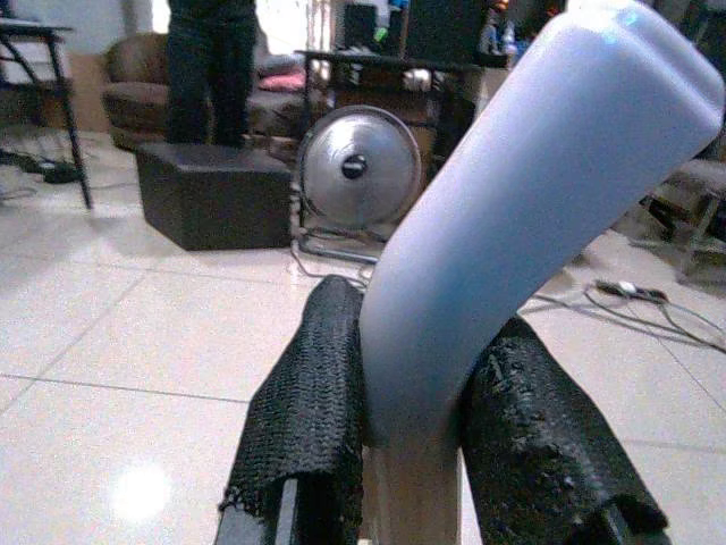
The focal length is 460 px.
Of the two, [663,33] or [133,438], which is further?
[133,438]

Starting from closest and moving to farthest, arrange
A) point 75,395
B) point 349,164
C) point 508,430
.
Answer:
point 508,430 < point 75,395 < point 349,164

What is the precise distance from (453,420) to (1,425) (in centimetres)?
103.8

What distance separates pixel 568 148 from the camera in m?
0.061

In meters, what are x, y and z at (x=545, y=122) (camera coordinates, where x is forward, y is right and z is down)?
(0.061, 0.024, -0.020)

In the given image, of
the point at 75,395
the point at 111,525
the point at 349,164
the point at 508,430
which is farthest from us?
the point at 349,164

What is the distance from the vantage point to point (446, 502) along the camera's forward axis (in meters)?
0.089

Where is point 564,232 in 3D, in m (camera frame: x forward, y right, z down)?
(0.063, 0.028, -0.005)

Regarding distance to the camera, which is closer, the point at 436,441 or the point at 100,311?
the point at 436,441

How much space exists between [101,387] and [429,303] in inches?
41.05

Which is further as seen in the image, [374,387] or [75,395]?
[75,395]

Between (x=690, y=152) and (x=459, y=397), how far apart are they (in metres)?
0.049

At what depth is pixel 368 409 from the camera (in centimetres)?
7.6

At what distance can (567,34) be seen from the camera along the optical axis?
0.061m

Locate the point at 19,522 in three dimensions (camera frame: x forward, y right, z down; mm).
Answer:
(679, -508, 369)

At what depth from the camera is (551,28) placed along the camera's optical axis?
65 mm

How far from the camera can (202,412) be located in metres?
0.891

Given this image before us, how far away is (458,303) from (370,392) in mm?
22

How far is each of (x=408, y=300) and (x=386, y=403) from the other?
0.018 meters

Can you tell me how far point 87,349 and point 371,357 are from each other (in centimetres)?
114.2

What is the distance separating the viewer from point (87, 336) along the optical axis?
1.059 m

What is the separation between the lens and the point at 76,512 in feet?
2.293

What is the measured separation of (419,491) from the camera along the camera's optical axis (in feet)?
0.277
